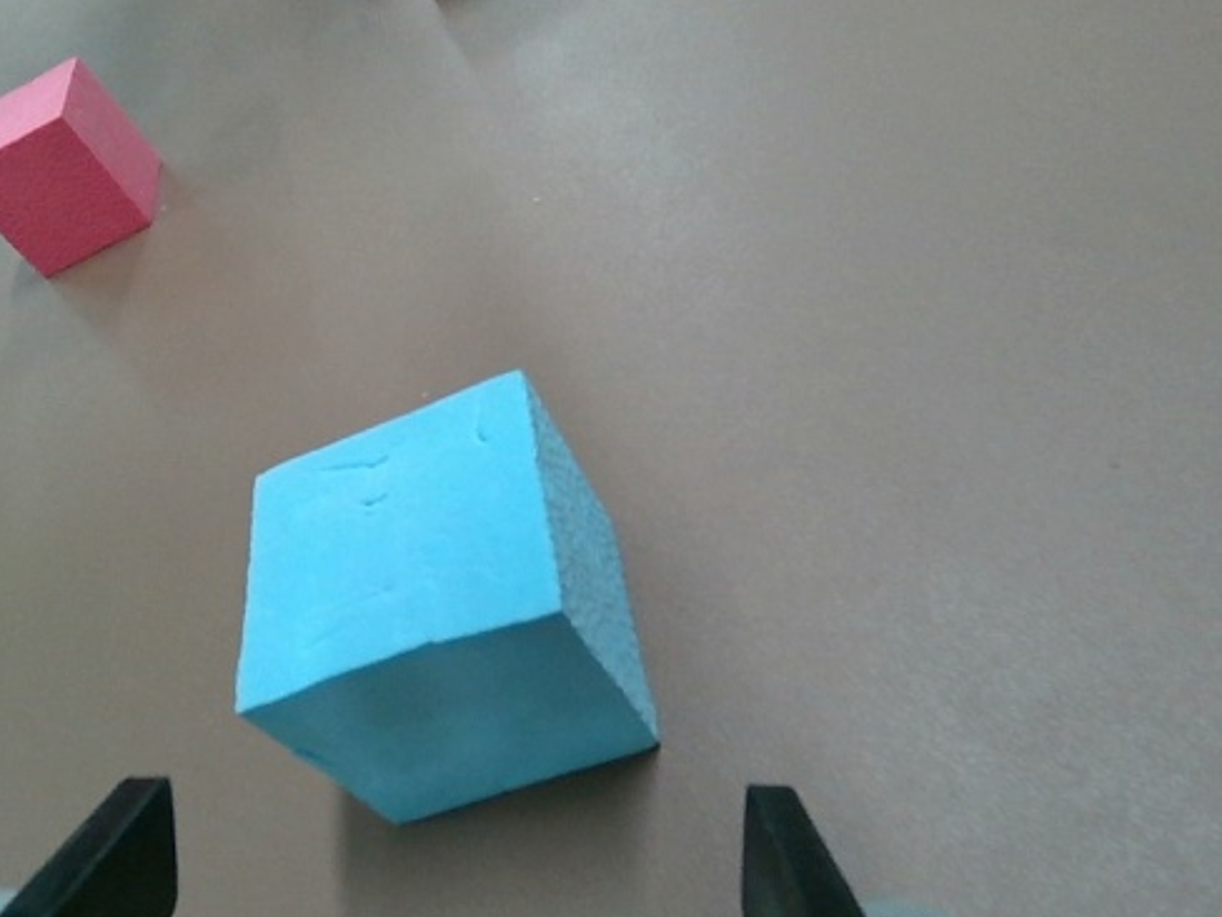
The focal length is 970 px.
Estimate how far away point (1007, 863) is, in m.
0.166
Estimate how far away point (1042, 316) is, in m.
0.231
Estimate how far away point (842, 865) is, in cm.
17.6
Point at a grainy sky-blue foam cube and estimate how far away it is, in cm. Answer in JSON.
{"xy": [439, 637], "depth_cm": 16.5}
